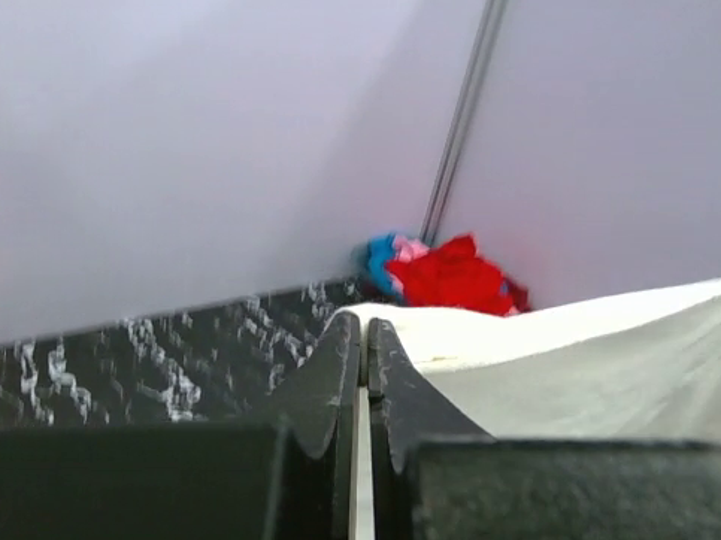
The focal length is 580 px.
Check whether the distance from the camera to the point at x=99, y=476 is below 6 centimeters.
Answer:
Yes.
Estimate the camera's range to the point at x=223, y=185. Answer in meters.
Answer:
0.948 meters.
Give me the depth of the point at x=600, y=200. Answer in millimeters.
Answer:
988 millimeters.
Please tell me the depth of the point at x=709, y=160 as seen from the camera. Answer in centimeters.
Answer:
82.7 centimeters.
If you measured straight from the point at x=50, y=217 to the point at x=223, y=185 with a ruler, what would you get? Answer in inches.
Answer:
10.1 inches.
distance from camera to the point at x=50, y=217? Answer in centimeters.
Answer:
80.8 centimeters.
